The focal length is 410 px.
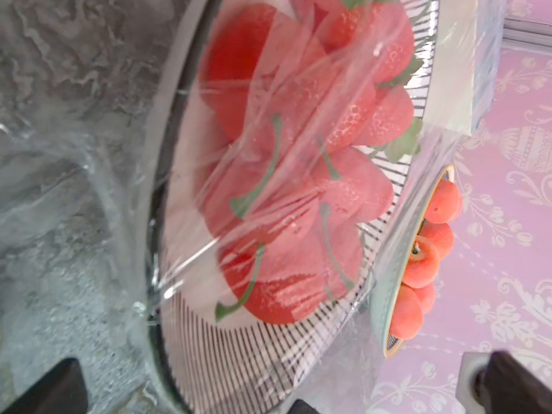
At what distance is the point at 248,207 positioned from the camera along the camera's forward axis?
0.123 meters

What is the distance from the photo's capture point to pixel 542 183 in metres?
0.693

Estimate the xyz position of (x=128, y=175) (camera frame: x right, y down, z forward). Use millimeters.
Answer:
(-44, -9, 124)

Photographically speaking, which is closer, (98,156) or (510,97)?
(98,156)

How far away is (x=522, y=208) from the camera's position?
699 mm

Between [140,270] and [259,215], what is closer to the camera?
[140,270]

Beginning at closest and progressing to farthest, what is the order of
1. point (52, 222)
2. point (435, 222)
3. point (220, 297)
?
point (52, 222) → point (220, 297) → point (435, 222)

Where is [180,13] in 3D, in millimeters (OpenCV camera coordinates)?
(-29, -55, 118)

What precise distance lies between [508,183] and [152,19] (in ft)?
2.469

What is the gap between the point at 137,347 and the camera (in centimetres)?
15.4

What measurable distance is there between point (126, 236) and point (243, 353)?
71 mm

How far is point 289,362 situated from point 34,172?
5.33 inches

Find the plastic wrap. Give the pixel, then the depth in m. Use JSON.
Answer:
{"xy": [301, 139], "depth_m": 0.123}

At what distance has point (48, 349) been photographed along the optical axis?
12.4 centimetres

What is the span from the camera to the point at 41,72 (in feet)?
0.302

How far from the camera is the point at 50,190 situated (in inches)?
4.17

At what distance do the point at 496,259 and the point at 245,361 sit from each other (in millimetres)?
656

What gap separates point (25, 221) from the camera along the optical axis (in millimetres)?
104
